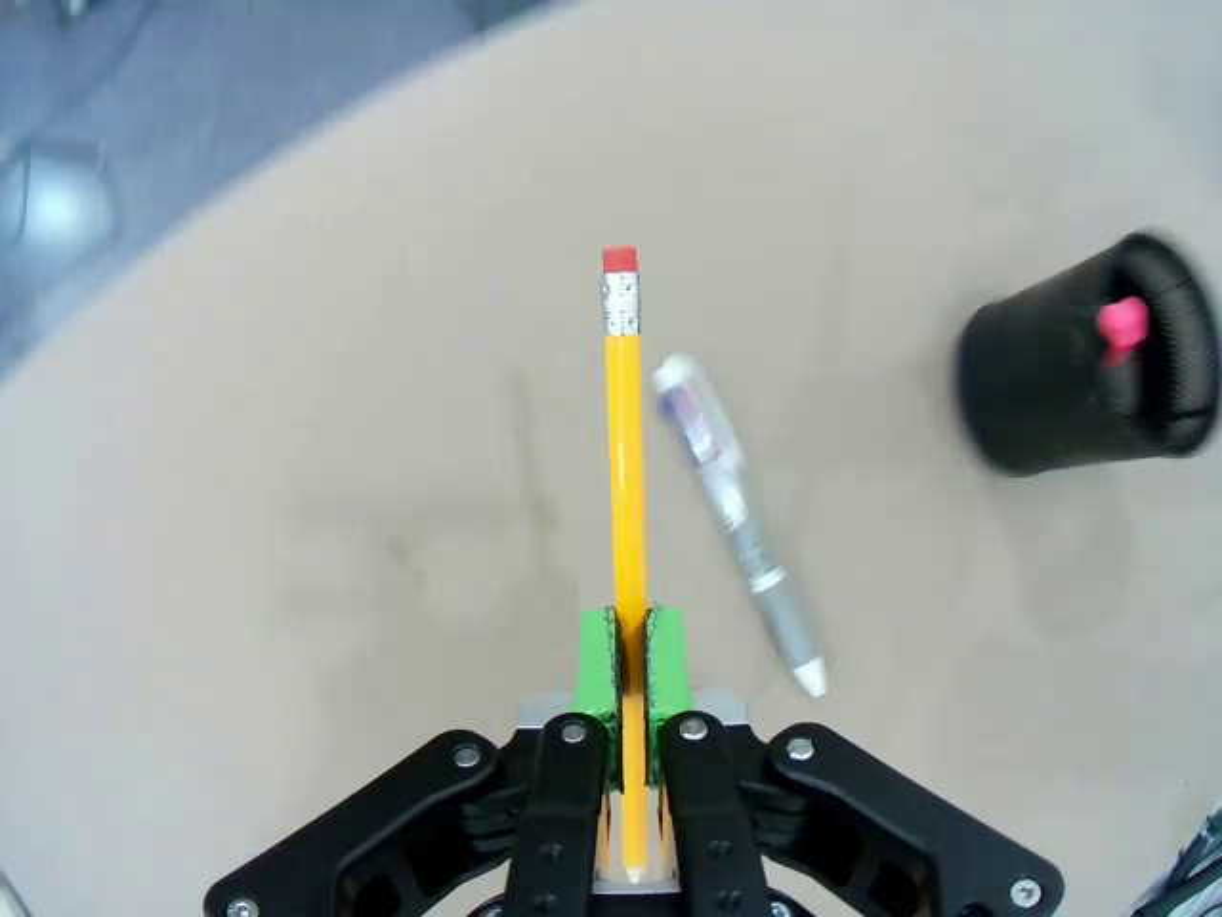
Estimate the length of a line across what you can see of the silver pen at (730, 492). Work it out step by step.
Physical size ≈ 14.5 cm
Edge pixels: (667, 359), (826, 690)
Size in pixels = √((826 − 667)² + (690 − 359)²) = 367 px
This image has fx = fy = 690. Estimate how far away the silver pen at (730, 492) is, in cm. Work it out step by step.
Depth = focal length × physical size ÷ size in pixels = 690 × 14.5 ÷ 367 = 27.3 cm
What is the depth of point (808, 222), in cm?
27.1
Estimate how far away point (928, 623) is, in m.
0.268
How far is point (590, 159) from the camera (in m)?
0.264
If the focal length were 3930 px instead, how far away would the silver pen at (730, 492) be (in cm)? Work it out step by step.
Depth = focal length × physical size ÷ size in pixels = 3930 × 14.5 ÷ 367 = 155.3 cm
